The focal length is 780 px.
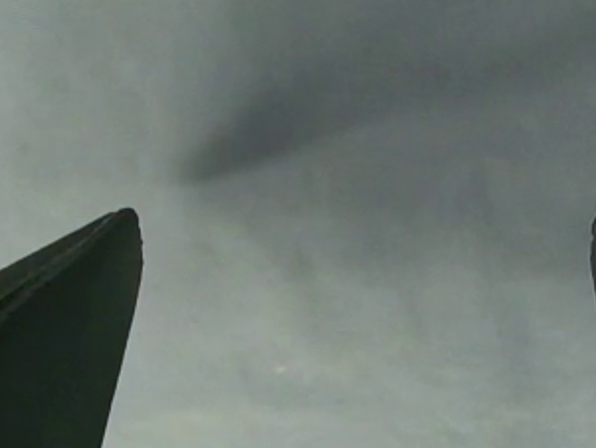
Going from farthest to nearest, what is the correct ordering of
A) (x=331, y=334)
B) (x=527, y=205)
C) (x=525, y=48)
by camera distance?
(x=331, y=334) → (x=527, y=205) → (x=525, y=48)

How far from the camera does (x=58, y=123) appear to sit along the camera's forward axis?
0.168m

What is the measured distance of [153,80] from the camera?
0.155 meters

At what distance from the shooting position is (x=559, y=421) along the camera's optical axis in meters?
0.191

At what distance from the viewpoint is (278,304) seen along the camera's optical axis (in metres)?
0.186

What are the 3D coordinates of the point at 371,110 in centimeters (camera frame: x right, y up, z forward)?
(1.4, 2.2, 14.8)

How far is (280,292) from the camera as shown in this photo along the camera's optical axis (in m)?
0.184

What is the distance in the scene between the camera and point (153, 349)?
0.676 ft

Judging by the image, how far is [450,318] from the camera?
6.98 inches

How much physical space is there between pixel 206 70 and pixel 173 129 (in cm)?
1.7

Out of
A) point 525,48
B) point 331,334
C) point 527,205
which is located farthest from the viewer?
point 331,334

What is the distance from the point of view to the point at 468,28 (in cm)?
13.3

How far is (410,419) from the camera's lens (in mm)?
202

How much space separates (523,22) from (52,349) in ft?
0.300

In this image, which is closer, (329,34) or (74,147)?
(329,34)

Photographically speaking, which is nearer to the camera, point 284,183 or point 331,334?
point 284,183

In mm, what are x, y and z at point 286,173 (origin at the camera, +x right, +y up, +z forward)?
(-2, 11, 162)

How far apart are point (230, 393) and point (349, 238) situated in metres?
0.064

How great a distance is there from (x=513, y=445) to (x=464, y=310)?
48 millimetres

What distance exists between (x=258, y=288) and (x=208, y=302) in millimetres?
14

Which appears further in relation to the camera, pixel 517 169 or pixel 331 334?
pixel 331 334

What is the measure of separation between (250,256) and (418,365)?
49 mm

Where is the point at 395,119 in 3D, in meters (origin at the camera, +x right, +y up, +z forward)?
(0.019, 0.020, 0.149)
